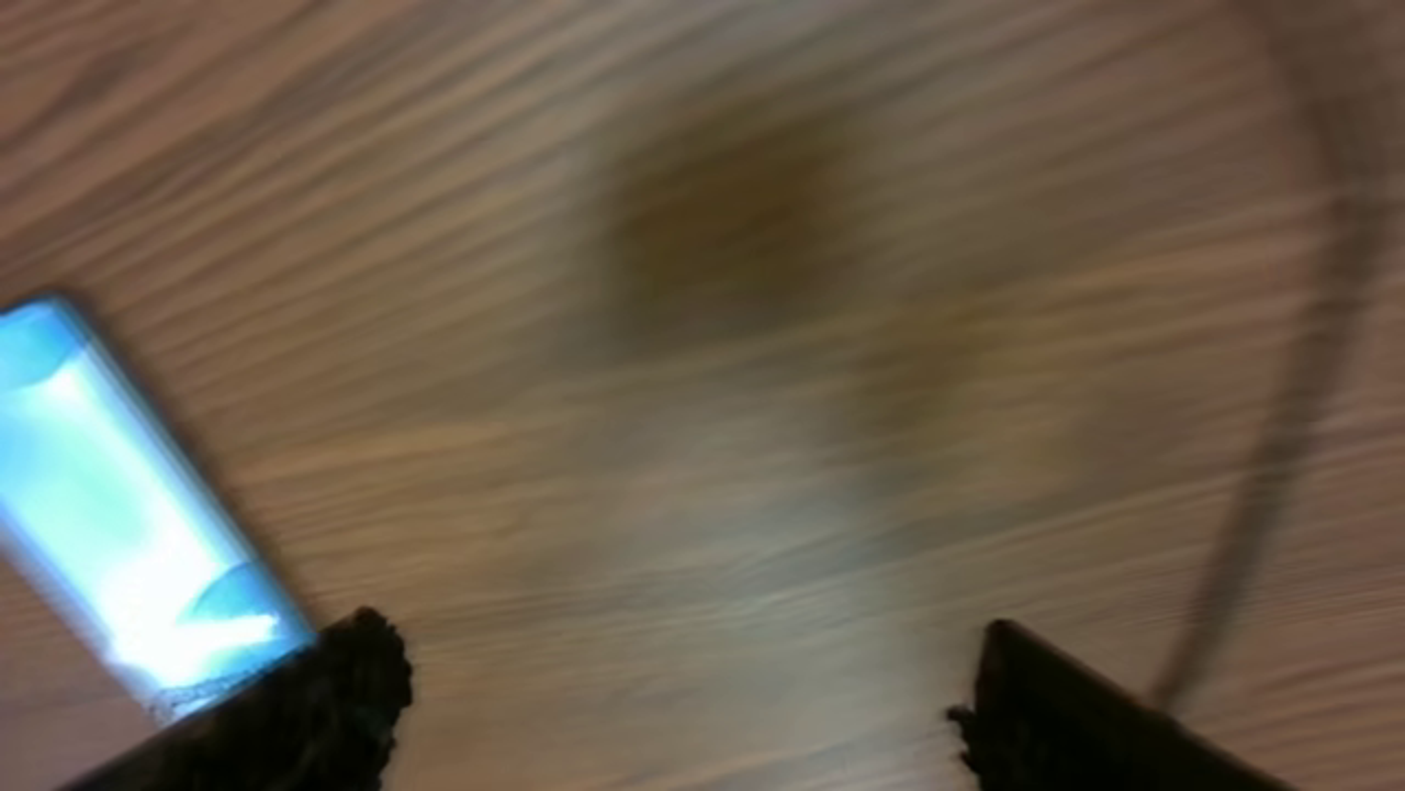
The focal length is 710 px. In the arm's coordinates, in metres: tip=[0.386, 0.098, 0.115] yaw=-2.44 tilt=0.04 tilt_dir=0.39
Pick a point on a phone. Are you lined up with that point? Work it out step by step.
Phone: pixel (128, 548)
Where the gripper would land: (716, 340)
Error right in the image ~ -0.202 m
Error up in the image ~ -0.077 m
Image right, in the arm's axes = (cos(yaw), sin(yaw)) = (cos(-2.44), sin(-2.44)) = (-0.764, -0.645)
Image up, in the arm's axes = (-sin(yaw), cos(yaw)) = (0.645, -0.764)
Move = error right * image right + error up * image up = -0.202 * (-0.764, -0.645) + (-0.077) * (0.645, -0.764) = (0.105, 0.189) m
New position = tip + move = (0.386, 0.098) + (0.105, 0.189) = (0.491, 0.287) m
Distance to move = sqrt(0.105**2 + 0.189**2) = 0.216 m
Lined up (within 0.02 m)? 0.216 >= 0.02, so no
